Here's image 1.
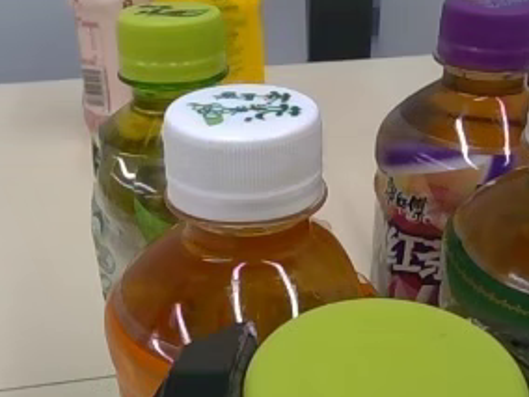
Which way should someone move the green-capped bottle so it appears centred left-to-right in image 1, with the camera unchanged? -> right
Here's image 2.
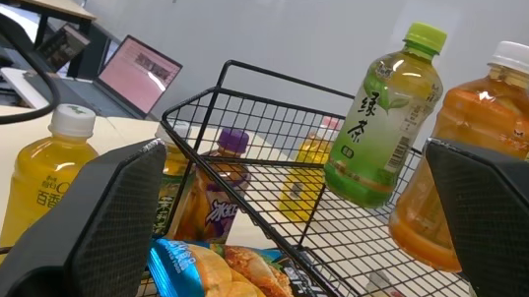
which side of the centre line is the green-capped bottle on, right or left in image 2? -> right
